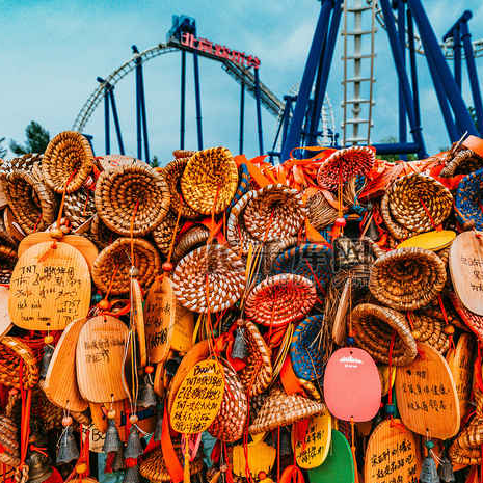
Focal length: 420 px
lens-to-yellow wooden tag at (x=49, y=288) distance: 42.0 cm
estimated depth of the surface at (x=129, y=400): 43.0 cm
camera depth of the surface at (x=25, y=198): 45.4 cm
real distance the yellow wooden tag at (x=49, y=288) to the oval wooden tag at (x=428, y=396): 39.7 cm
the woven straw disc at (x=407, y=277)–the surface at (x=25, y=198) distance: 41.7 cm
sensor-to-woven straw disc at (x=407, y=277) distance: 43.5 cm
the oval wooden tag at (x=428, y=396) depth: 42.7 cm
